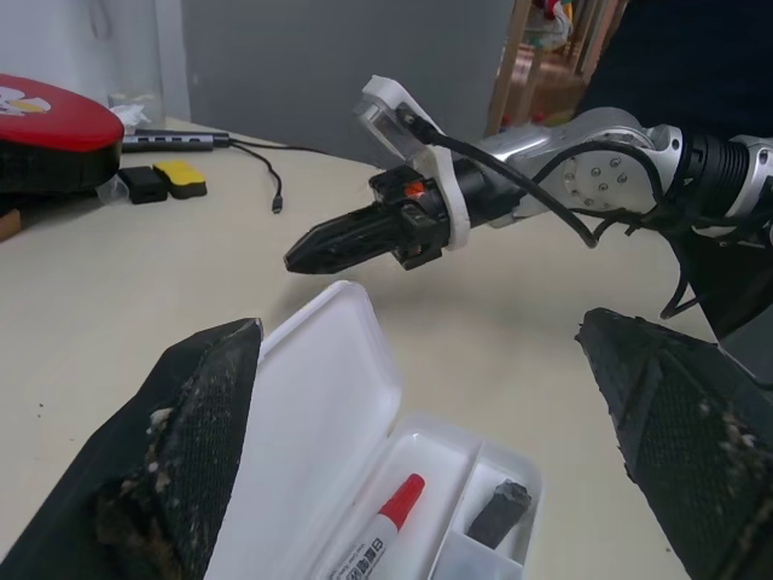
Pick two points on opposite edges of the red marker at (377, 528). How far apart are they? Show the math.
Physical size ≈ 1.4 cm
Edges: (369, 523), (393, 540)
Apparent size = √((393 - 369)² + (540 - 523)²) = 29 px
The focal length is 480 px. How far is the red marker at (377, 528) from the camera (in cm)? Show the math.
Distance from the camera = focal length × physical size / apparent size = 480 × 1.4 / 29 = 23.2 cm
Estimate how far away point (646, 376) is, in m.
0.079
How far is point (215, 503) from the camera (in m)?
0.074
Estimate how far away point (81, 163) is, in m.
0.413
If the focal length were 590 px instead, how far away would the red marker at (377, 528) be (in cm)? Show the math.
Distance from the camera = focal length × physical size / apparent size = 590 × 1.4 / 29 = 28.5 cm
